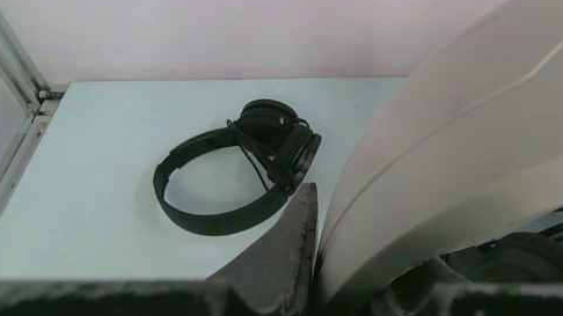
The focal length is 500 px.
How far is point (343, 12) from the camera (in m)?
0.599
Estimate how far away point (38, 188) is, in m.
0.555
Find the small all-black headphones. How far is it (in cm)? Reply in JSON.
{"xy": [275, 137], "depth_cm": 52.5}
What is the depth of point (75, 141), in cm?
59.9
